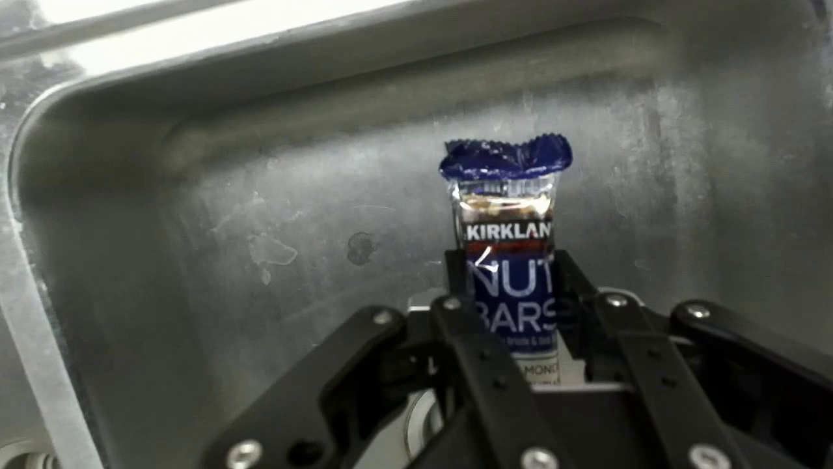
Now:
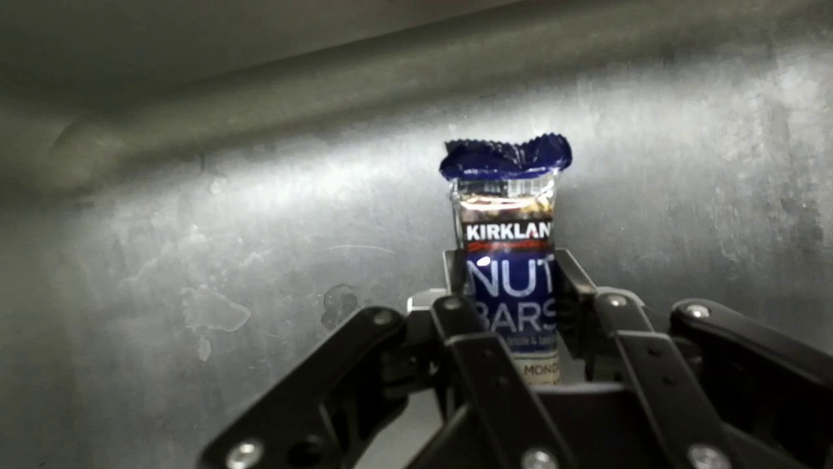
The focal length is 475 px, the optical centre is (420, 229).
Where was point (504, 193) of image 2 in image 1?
moved
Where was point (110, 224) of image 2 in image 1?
[198, 192]
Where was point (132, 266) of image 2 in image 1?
[214, 221]
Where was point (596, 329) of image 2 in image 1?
on the gripper
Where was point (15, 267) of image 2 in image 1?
[145, 223]
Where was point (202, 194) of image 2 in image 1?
[260, 170]
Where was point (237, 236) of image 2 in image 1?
[286, 199]
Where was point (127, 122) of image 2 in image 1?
[208, 121]
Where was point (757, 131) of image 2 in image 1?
[643, 128]
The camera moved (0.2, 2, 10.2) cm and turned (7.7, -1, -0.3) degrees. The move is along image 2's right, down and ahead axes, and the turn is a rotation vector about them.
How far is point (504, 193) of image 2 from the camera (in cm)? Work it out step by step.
Match in image 1: it moved, so can't triangulate
Depth ≈ 15.7 cm
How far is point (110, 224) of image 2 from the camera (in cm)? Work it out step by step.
Match in image 1: (198, 192)
Lens distortion: small
Corrected for the turn = (198, 192) rotated by (-7.7, 1, 0.3) degrees = (208, 255)
Disparity in x = 208 - 110 = 98 px
Pixels from centre = 208 - 420 = -212 px
Depth = (focal length * move right - pixels from centre * move ahead) / disparity = (475 * 0.2 - (-212) * 10.2) / 98 = (95 - (-2162.4)) / 98 = 2257.4 / 98 = 23.0 cm
